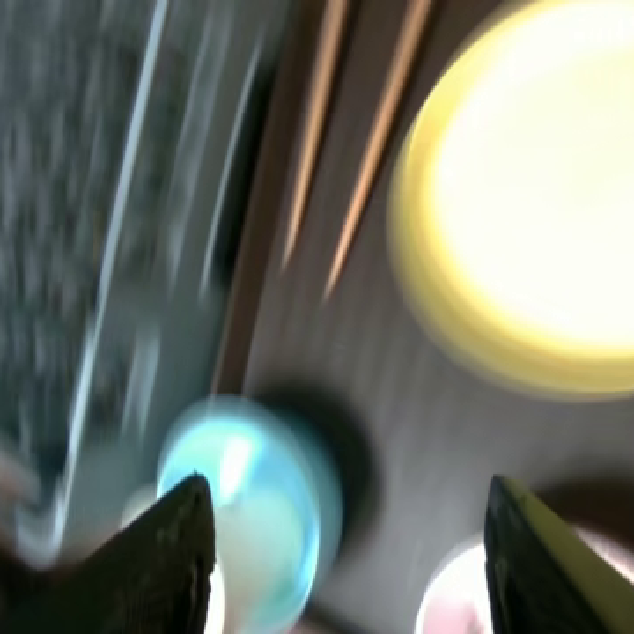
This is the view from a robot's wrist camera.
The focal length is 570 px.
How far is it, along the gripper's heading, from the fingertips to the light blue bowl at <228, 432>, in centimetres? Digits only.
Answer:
20.4
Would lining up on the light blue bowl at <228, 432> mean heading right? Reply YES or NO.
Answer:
NO
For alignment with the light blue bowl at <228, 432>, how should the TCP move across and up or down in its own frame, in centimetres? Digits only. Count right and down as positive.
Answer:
[-6.8, 13.1]
